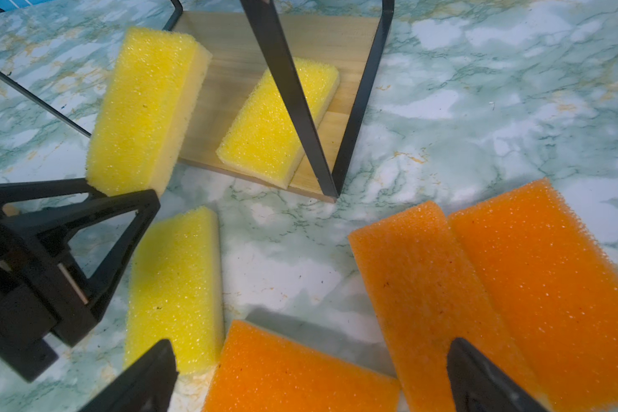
**distance from camera to the orange rectangular foam sponge at 598,351, in inches?**
5.8 inches.

**Should you shift left or right to be lined up with the bright yellow rectangular sponge at 175,286?**
Left.

**What's the left-right separation from the fingertips to the orange rectangular foam sponge at 598,351, in inches?**
Right 6.0 inches.

